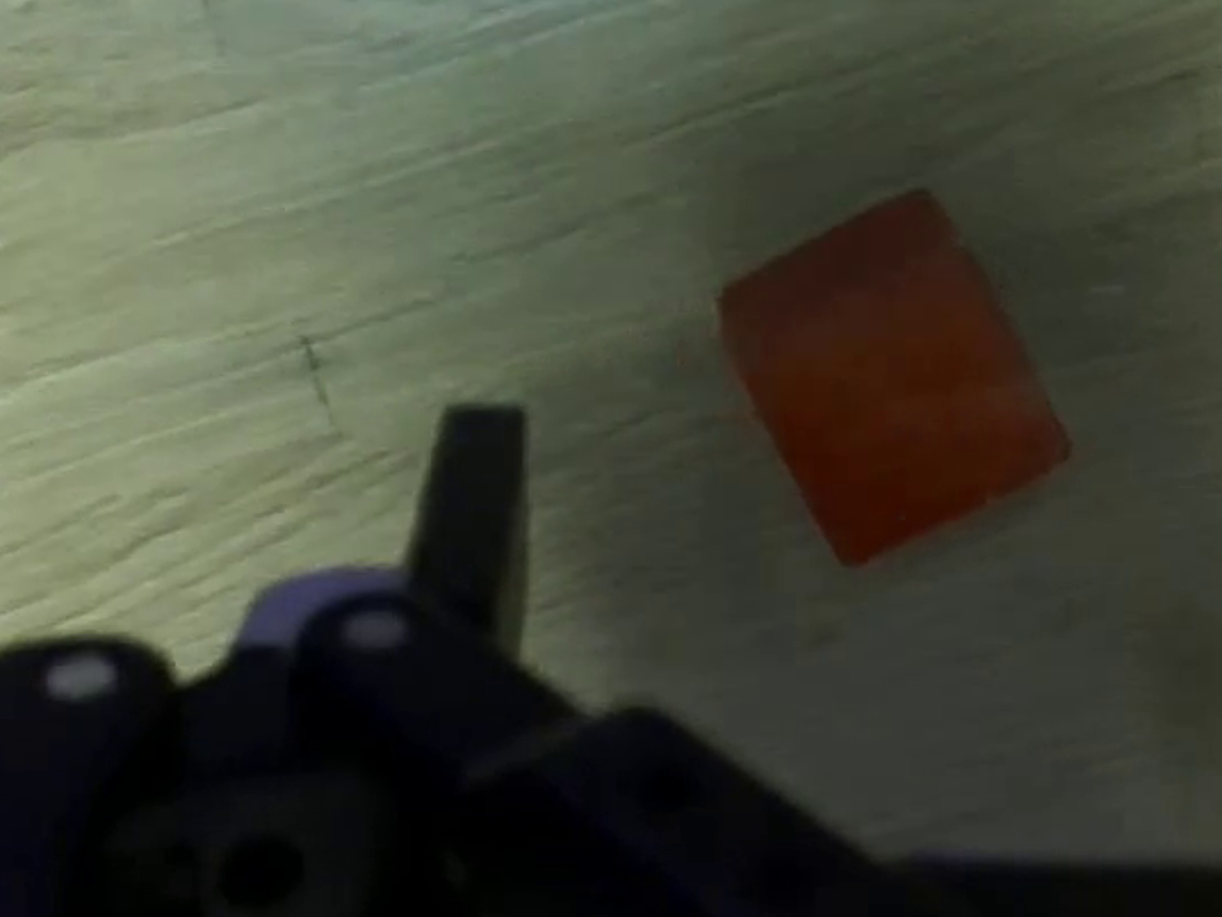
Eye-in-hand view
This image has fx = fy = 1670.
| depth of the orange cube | 23.7 centimetres |
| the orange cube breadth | 3.7 centimetres |
